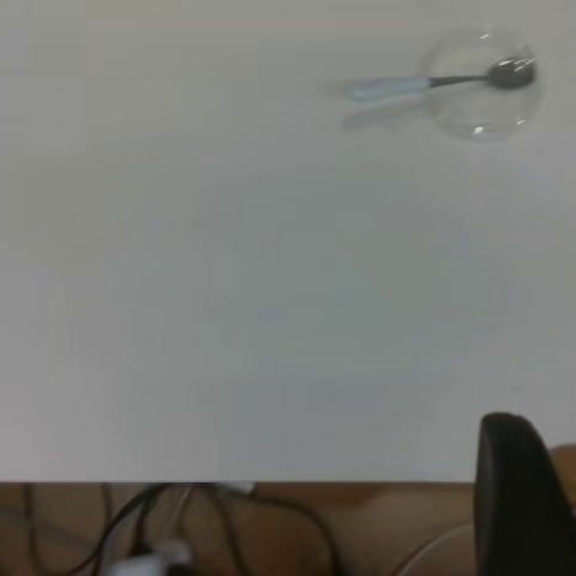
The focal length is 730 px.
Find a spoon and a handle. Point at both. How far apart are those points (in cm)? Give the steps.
Spoon: at (511, 72), depth ≈ 53.9 cm
Handle: at (367, 90), depth ≈ 53.9 cm
Difference in the image plane ≈ 10.5 cm
Depth difference = 53.9 - 53.9 = 0.0 cm
Total distance = √(difference in the image plane² + depth difference²) = √(10.5² + 0.0²) = 10.5 cm
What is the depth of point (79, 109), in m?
0.538
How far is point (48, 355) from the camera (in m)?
0.493
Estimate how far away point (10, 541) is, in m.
1.249
